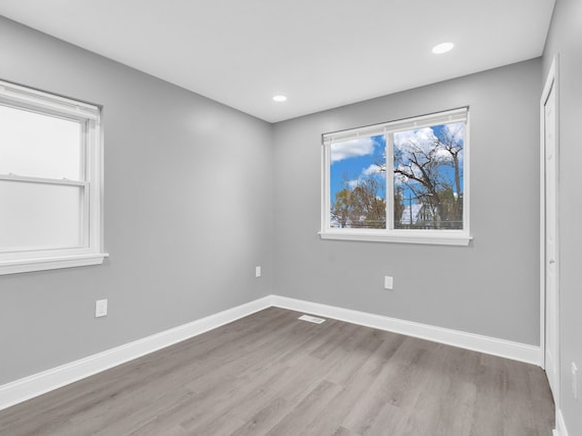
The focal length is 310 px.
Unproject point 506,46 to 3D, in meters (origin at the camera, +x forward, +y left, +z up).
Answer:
(2.39, -1.61, 1.29)

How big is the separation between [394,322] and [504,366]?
3.14ft

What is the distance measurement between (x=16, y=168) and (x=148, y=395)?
179 centimetres

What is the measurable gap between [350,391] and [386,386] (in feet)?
0.91

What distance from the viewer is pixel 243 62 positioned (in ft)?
8.45

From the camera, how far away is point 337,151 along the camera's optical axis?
383 cm

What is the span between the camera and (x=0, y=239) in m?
1.97

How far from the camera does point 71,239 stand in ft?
7.65

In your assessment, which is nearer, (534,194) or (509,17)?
(509,17)

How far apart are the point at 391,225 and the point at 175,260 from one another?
2.27 meters

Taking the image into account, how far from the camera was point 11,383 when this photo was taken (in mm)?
1927

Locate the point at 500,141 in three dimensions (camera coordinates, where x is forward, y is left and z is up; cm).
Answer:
(272, -180, 66)

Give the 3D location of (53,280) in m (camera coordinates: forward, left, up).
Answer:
(2.13, 1.68, -0.44)

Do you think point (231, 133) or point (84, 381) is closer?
point (84, 381)

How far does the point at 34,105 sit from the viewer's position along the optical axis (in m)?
2.11

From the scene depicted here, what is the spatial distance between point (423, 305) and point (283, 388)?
1667 mm

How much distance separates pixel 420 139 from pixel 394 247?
1147mm

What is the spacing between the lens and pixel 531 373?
7.91 feet

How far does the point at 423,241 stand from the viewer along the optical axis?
3.08 m

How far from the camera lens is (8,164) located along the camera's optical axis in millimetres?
2007

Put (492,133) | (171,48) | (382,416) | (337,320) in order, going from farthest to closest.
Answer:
(337,320) → (492,133) → (171,48) → (382,416)

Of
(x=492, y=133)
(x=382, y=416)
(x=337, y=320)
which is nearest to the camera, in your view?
(x=382, y=416)
